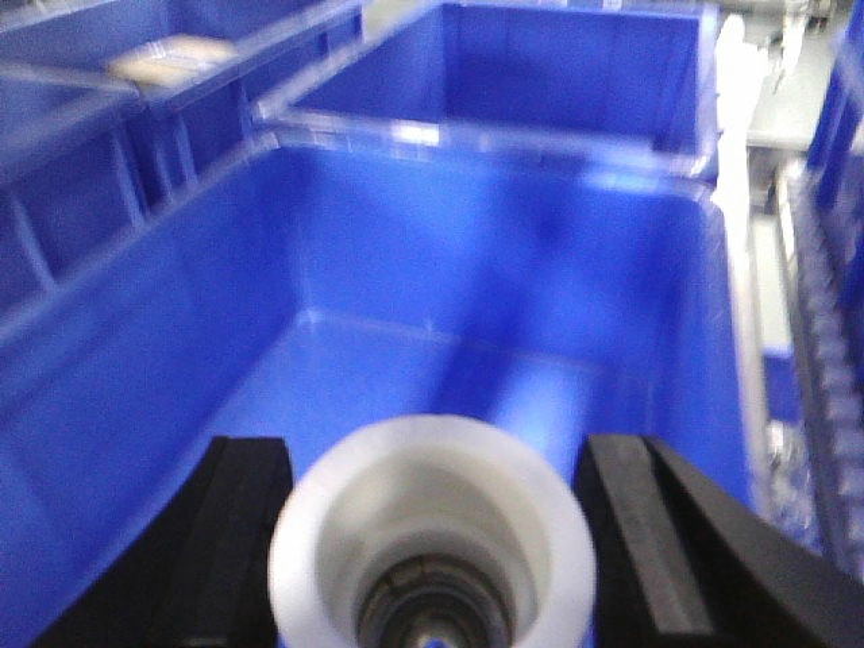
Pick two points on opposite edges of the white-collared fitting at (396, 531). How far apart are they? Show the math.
True size ≈ 4.5 cm
Edge pixels: (276, 531), (587, 531)
Size in pixels = 587 - 276 = 311 px
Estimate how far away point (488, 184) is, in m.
0.442
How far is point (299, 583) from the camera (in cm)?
8.7
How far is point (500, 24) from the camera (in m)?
0.816
